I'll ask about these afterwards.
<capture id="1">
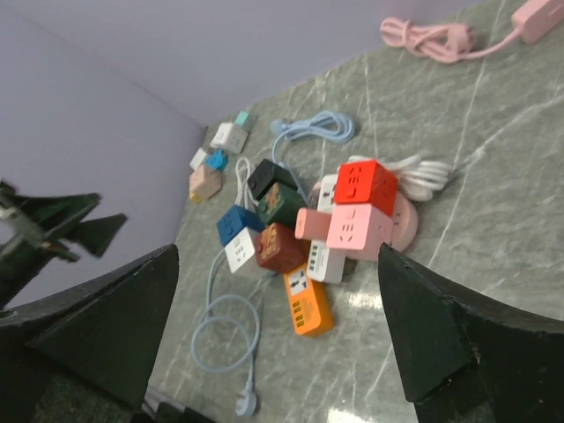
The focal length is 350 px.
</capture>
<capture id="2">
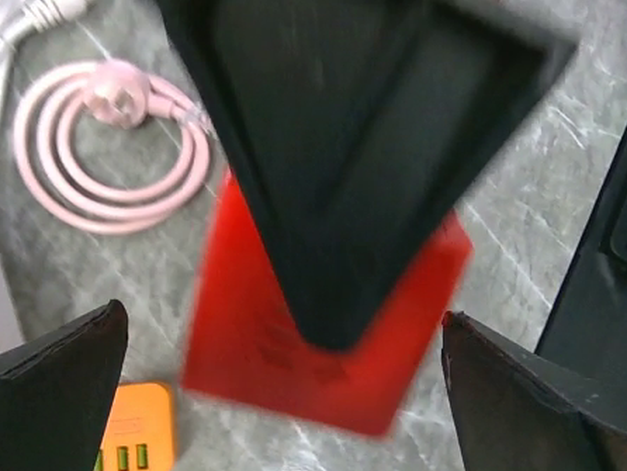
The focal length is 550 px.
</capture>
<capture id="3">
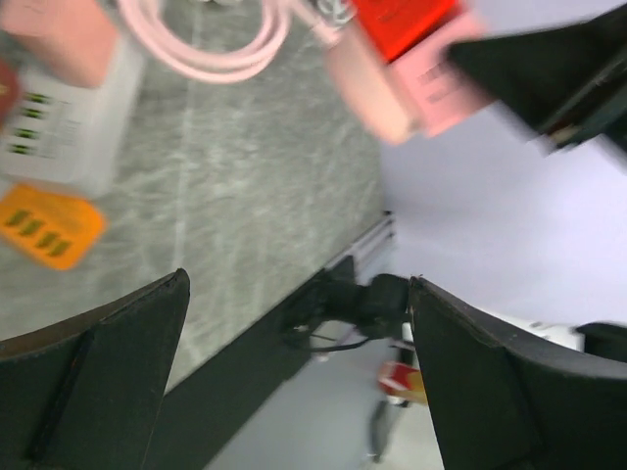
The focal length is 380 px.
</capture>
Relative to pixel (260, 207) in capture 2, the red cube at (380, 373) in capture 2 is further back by 1 inch.
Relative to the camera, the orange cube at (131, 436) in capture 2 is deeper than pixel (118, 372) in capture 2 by 5 inches.
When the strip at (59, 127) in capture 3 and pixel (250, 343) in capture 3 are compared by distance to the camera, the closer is the strip at (59, 127) in capture 3.
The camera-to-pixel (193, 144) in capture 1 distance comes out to 41 inches.
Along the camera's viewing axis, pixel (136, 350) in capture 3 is 4 inches out.
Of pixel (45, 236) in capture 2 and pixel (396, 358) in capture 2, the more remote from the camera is pixel (45, 236) in capture 2.
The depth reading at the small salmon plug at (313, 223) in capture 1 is 19 inches.
